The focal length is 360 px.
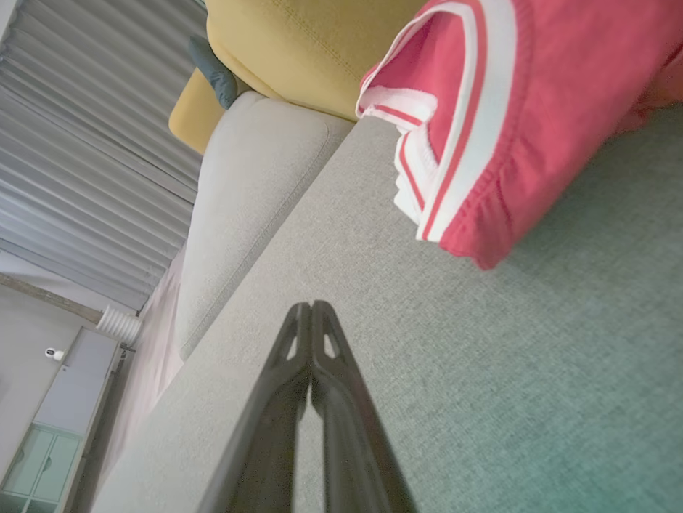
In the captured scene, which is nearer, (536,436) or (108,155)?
(536,436)

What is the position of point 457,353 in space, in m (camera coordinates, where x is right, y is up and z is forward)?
(0.049, -0.041, 0.153)

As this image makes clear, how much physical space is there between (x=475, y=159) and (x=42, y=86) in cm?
401.3

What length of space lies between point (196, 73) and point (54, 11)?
4.975 ft

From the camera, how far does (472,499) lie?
12.3 cm

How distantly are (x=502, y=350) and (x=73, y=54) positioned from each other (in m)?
3.95

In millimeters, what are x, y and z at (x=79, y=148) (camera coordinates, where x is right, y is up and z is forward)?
(-2403, 999, 3119)

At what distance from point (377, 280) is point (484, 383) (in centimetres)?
8.6

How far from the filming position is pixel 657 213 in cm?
12.8

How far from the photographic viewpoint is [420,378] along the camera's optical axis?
0.16 meters

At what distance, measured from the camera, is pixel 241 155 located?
3.164ft

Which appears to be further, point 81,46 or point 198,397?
point 81,46

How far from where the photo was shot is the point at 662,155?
13.6 cm

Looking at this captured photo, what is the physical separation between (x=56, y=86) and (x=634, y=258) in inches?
158.35

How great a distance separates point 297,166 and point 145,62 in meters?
3.30

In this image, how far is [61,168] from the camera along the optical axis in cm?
313.2

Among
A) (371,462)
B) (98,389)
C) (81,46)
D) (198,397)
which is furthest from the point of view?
(81,46)

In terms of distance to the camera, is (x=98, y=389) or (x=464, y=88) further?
(x=98, y=389)

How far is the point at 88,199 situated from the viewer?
330.7cm

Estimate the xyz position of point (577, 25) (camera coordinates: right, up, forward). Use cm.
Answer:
(7.3, 7.2, 12.0)

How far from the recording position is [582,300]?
0.430ft

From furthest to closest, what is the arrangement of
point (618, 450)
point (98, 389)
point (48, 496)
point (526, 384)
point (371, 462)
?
point (98, 389)
point (48, 496)
point (526, 384)
point (618, 450)
point (371, 462)

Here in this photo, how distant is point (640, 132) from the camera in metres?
0.14
